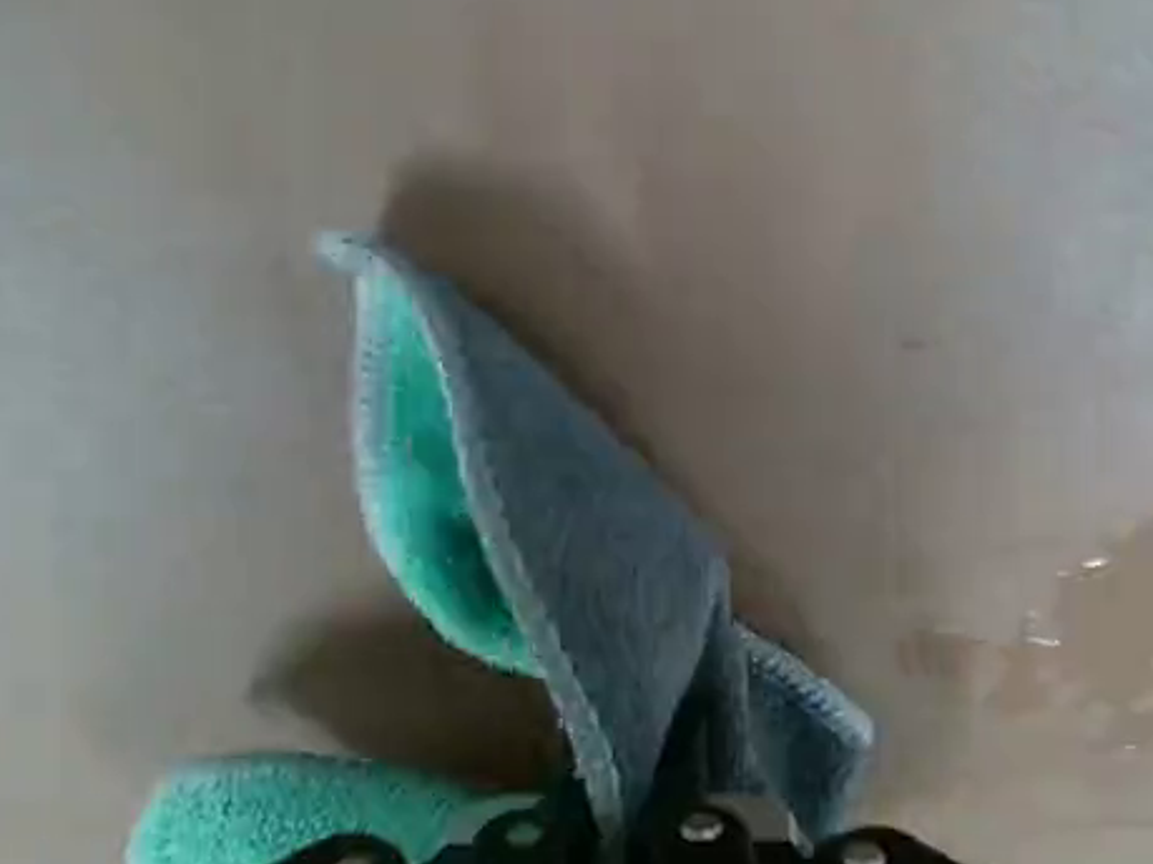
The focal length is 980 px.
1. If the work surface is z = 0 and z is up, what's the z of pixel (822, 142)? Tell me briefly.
Measured up from the work surface, pixel (822, 142) is at 0 millimetres.
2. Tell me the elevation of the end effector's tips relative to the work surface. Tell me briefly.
To bring its tips level with the work surface, the hand must descend 29 millimetres.
